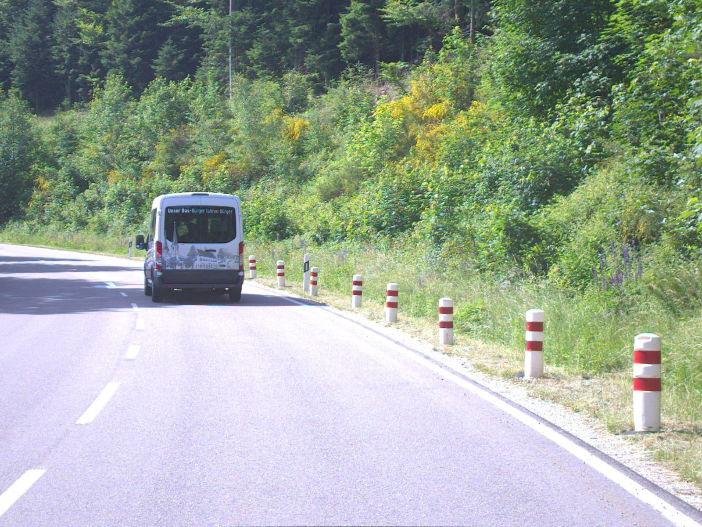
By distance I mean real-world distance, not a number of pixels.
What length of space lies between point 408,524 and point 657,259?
51.8 ft

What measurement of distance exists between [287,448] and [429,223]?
3553cm

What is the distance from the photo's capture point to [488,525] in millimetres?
8104

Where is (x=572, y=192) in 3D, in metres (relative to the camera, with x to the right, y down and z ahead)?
(4.94, -1.57, 33.56)

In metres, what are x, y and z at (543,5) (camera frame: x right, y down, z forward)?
(5.23, -6.97, 40.85)

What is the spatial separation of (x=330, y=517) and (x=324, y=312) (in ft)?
69.6

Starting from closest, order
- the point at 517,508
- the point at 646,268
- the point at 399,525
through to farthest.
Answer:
the point at 399,525, the point at 517,508, the point at 646,268

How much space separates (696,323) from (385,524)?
37.5 feet

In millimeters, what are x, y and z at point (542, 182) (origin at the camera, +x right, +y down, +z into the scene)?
(4357, -1825, 34304)

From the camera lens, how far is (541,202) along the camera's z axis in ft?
112

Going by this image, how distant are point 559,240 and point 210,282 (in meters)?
7.68

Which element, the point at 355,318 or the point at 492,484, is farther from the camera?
the point at 355,318

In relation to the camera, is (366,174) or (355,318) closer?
(355,318)

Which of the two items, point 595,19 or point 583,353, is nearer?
point 583,353

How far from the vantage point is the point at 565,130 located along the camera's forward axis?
36.3 metres

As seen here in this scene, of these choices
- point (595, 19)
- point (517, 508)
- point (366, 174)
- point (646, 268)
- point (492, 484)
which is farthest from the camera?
point (366, 174)

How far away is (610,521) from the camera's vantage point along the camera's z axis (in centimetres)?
818

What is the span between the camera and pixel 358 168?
69.4 meters

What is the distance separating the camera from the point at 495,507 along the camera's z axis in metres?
8.65

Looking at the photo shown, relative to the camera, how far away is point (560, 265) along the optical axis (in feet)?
97.4

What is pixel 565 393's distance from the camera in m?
14.3

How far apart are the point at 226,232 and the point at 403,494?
2389 centimetres

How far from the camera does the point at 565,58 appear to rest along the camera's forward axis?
39816 millimetres
